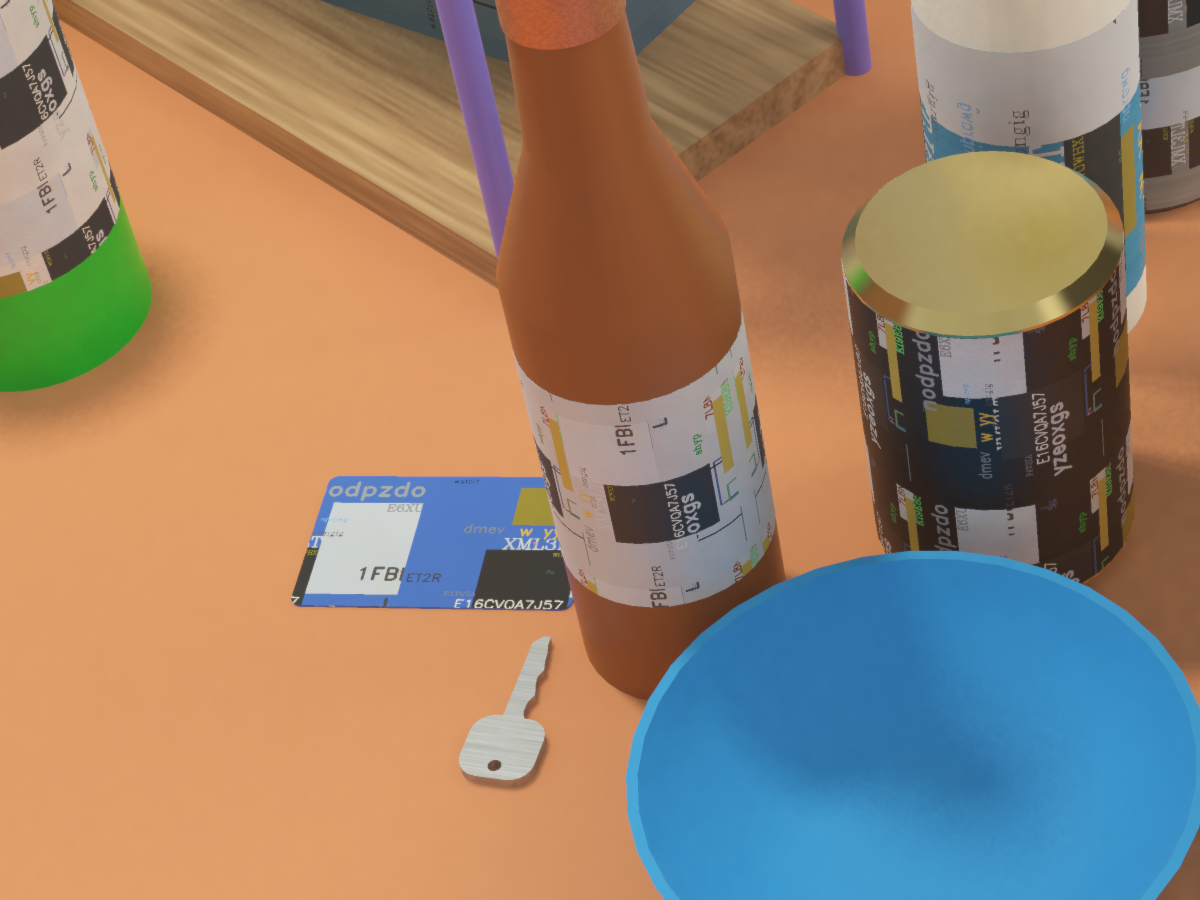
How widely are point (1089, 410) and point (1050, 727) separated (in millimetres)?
84

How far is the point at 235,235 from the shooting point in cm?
97.1

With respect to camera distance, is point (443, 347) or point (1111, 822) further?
point (443, 347)

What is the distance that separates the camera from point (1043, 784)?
2.430 feet

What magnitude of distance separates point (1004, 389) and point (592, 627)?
5.31 inches

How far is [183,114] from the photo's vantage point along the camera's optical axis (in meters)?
1.027

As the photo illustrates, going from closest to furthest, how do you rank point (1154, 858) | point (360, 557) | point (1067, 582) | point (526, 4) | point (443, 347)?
point (526, 4) < point (1154, 858) < point (1067, 582) < point (360, 557) < point (443, 347)

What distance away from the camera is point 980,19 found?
776mm

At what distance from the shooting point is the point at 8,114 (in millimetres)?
862

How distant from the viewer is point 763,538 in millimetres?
764

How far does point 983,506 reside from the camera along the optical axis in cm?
76.1

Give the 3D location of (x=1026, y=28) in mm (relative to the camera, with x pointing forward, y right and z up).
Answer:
(774, 117, 116)

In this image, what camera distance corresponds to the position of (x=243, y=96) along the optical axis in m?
1.002

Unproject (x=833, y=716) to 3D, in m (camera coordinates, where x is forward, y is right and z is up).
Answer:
(0.762, 0.063, -0.072)

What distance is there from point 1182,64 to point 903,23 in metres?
0.158

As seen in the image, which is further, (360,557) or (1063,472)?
(360,557)

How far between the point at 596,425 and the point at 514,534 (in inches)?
5.33
